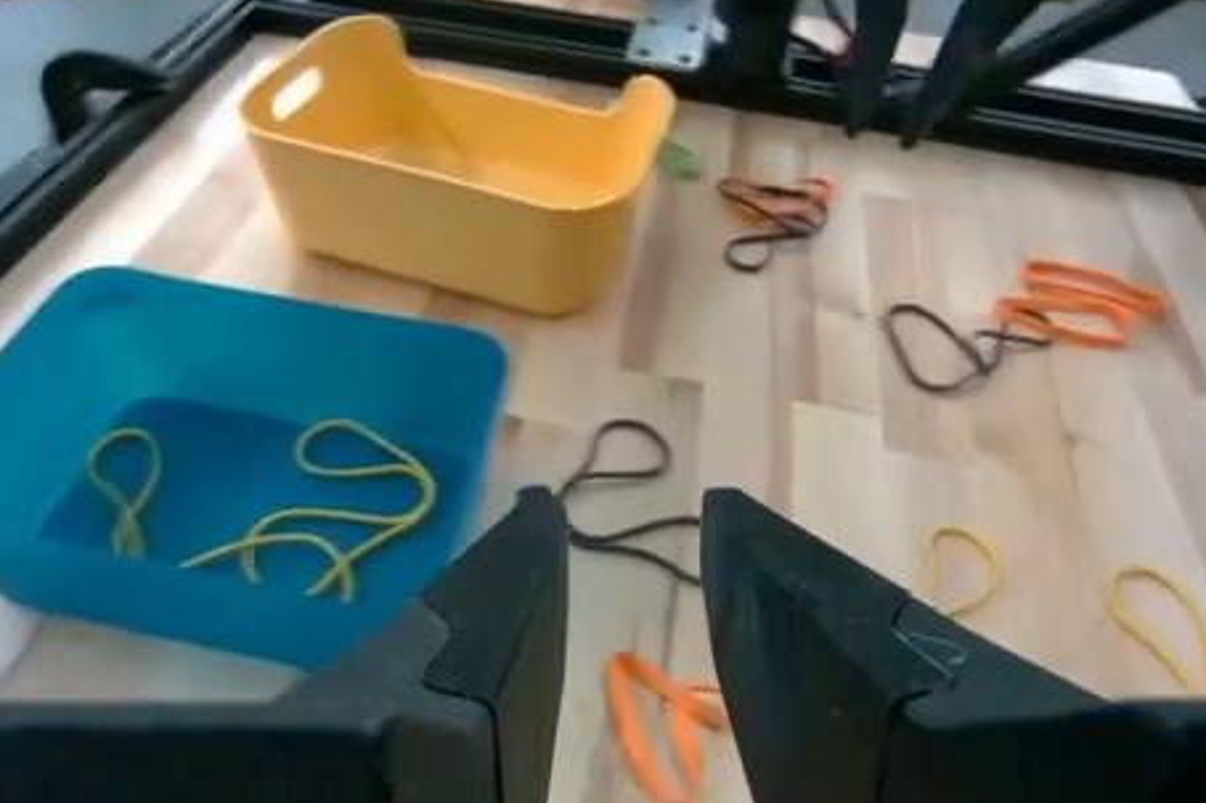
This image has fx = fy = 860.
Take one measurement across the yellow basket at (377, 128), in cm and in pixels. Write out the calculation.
Real size: about 20.1 cm
Edges: (245, 117), (633, 204)
Apparent size = sqrt((633 - 245)^2 + (204 - 117)^2) = 398 px
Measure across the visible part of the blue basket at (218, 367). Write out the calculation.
Real size: about 13.4 cm
Edges: (153, 631), (227, 290)
Apparent size = sqrt((227 - 153)^2 + (631 - 290)^2) = 349 px
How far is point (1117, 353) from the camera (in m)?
0.457
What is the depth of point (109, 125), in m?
0.512
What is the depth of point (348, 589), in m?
0.323
